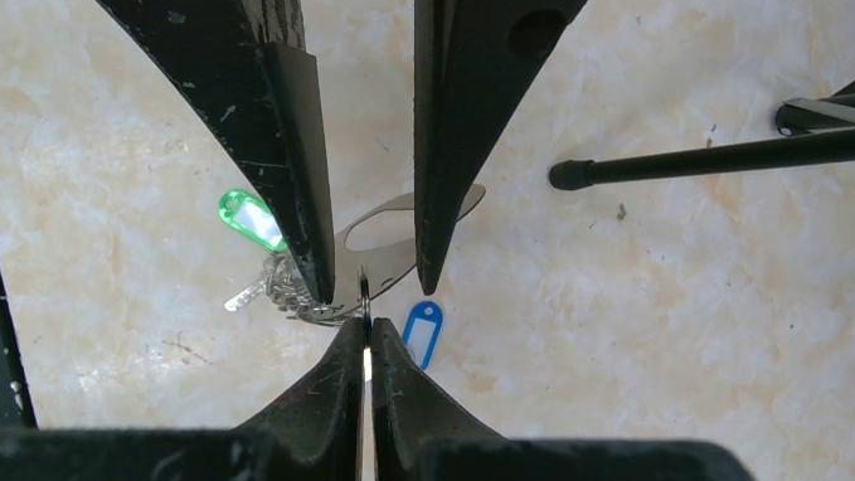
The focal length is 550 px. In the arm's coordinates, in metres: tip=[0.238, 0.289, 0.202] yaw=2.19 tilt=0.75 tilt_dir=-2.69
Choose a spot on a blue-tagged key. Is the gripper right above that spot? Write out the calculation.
Blue-tagged key: pixel (426, 314)
Going straight down, the gripper lands at: (326, 252)
Offset right in the image ~ 0.063 m
Offset up in the image ~ -0.040 m
Image right, in the arm's axes = (cos(yaw), sin(yaw)) = (cos(2.19), sin(2.19)) = (-0.580, 0.814)
Image up, in the arm's axes = (-sin(yaw), cos(yaw)) = (-0.814, -0.580)
Move = offset right * image right + offset up * image up = 0.063 * (-0.580, 0.814) + (-0.040) * (-0.814, -0.580) = (-0.004, 0.074) m
Goal = tip + move = (0.238, 0.289) + (-0.004, 0.074) = (0.234, 0.363) m
Length of the move = sqrt((-0.004)**2 + 0.074**2) = 0.074 m
Lined up (within 0.02 m)? 0.074 >= 0.02, so no
